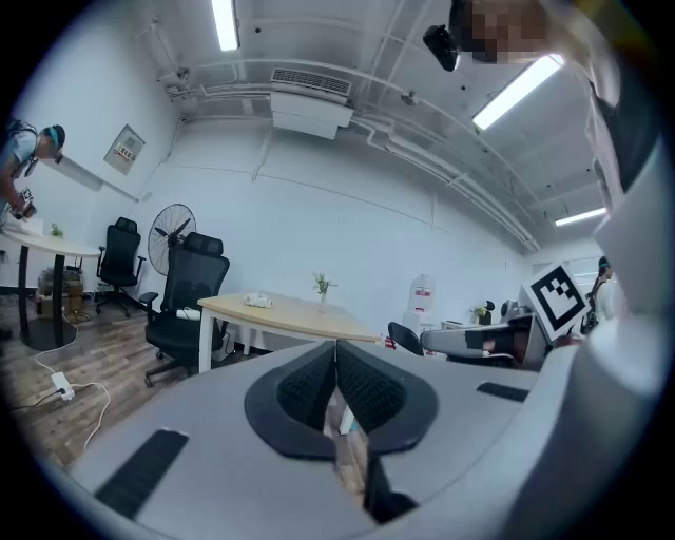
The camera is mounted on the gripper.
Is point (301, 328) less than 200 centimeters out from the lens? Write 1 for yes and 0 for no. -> 1
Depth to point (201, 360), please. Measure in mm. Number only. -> 650
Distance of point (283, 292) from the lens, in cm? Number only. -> 168.3
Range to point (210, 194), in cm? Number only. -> 159.1
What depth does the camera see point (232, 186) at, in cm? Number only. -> 165.7
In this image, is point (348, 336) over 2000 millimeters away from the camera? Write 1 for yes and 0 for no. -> 0
